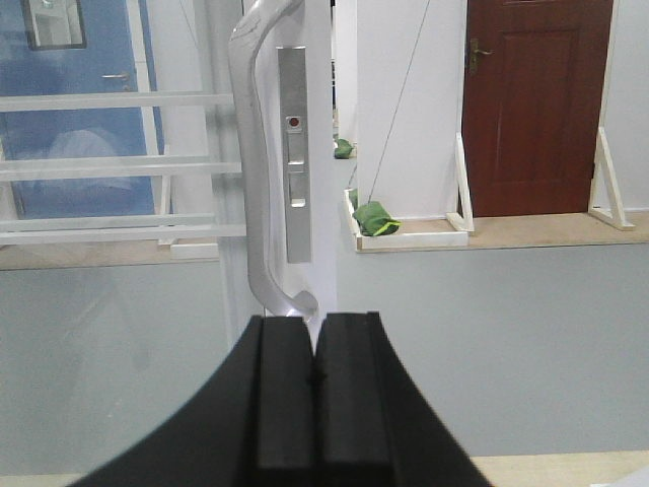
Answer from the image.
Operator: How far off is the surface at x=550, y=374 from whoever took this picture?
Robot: 1.64 metres
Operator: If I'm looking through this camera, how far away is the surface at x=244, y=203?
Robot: 0.44 metres
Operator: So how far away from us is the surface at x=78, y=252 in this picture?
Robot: 0.53 metres
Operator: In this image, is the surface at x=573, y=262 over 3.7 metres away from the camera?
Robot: no
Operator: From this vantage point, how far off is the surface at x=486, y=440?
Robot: 1.37 metres
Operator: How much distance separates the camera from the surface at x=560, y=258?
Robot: 2.60 metres
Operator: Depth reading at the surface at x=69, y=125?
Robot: 0.52 metres
